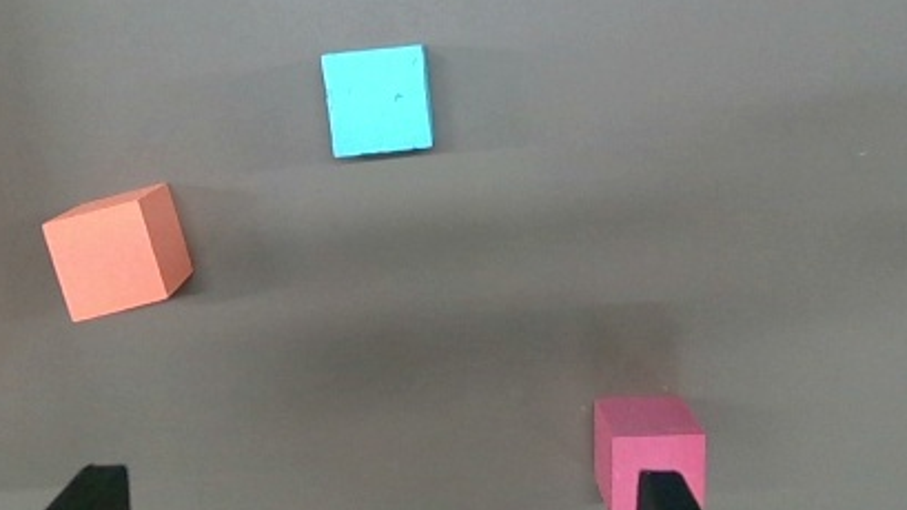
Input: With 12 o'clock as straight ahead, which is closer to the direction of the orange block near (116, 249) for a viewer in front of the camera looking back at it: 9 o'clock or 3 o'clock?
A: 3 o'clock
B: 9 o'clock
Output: A
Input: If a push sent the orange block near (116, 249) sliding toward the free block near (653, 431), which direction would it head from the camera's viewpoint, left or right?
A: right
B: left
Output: A
